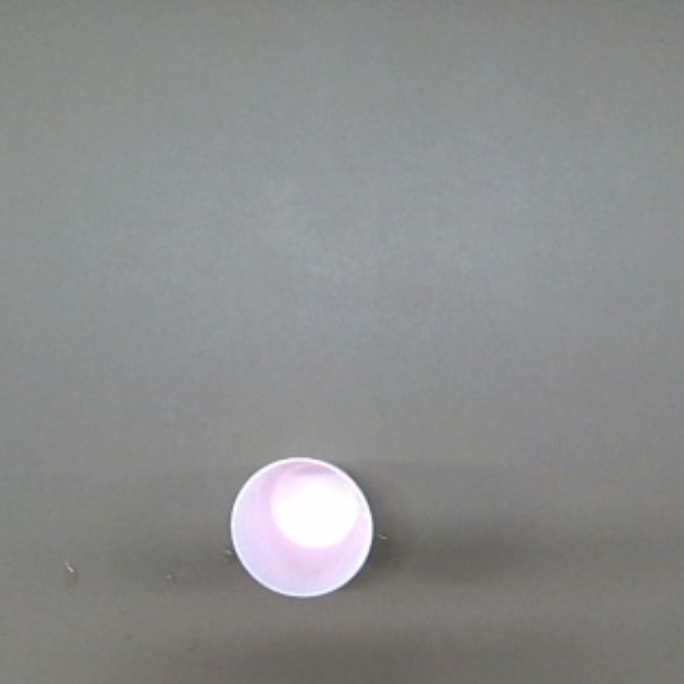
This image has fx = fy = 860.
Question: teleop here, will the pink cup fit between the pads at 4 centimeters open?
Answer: No.

